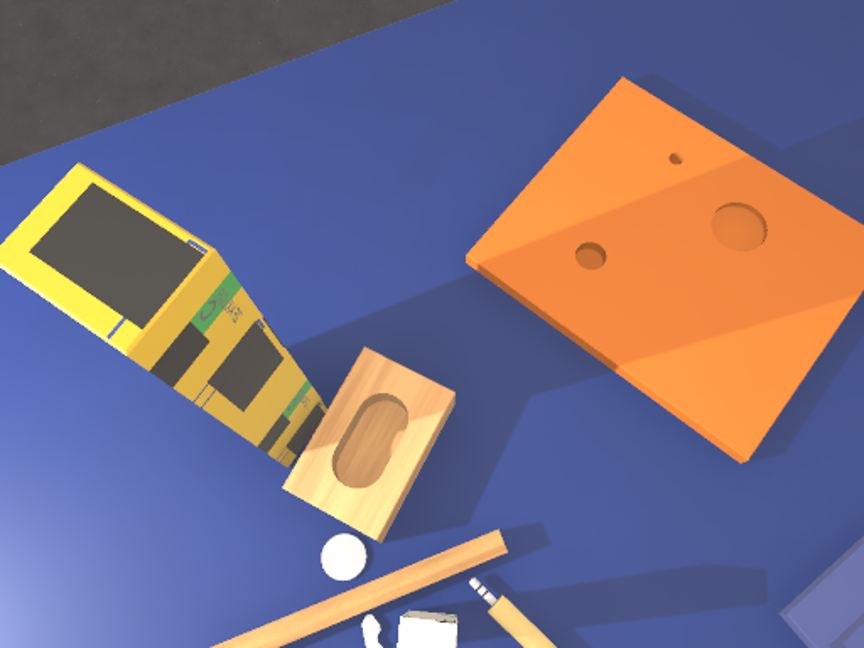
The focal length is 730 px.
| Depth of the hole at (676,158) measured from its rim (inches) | 0.3 |
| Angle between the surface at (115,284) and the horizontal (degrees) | 0 |
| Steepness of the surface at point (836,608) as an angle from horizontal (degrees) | 0 |
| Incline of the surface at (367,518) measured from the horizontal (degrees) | 0 |
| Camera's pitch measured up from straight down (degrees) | 20 |
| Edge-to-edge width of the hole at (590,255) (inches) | 0.6 |
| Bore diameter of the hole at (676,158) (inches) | 0.3 |
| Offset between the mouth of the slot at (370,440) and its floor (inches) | 0.6 |
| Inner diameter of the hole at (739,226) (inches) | 1.1 |
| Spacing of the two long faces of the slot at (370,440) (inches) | 0.9 |
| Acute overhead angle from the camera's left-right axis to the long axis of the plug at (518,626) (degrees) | 43 |
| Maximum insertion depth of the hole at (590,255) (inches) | 0.3 |
